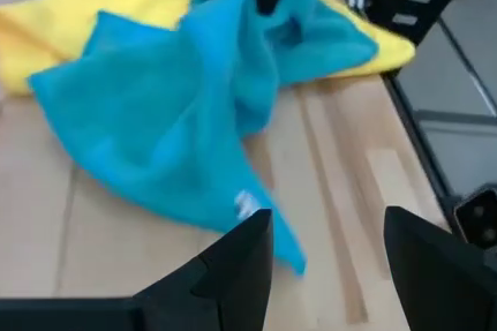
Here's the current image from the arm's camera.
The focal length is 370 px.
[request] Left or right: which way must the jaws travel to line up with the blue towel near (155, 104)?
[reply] left
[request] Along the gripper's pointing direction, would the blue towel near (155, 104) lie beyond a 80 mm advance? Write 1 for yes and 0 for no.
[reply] 1
